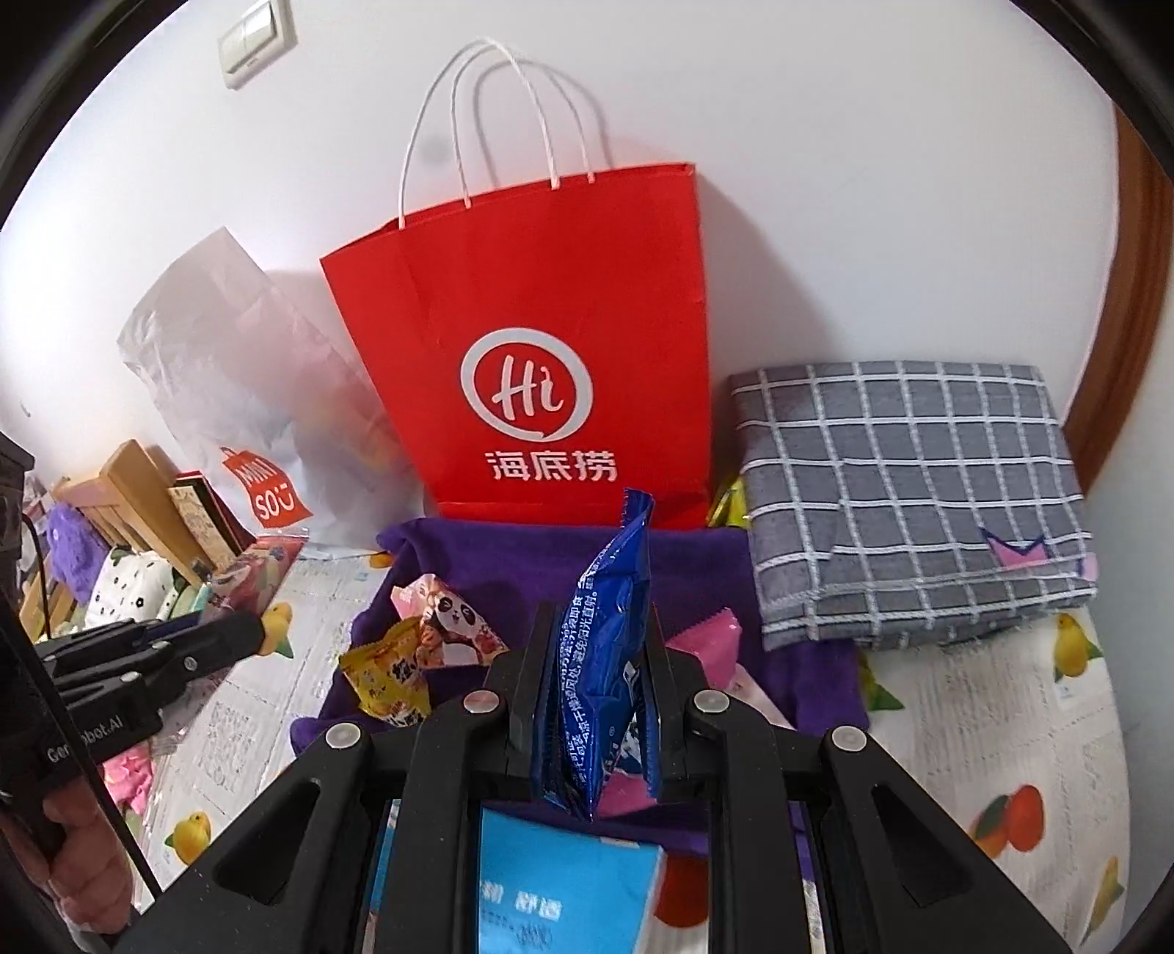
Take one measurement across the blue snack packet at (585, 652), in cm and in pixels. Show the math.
Real size ≈ 1.9 cm
Opposite edges: (552, 649), (639, 657)
Apparent size = √((639 - 552)² + (657 - 649)²) = 87 px
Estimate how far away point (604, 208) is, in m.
0.19
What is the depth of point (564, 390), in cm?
26.5
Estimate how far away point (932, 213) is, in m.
0.22
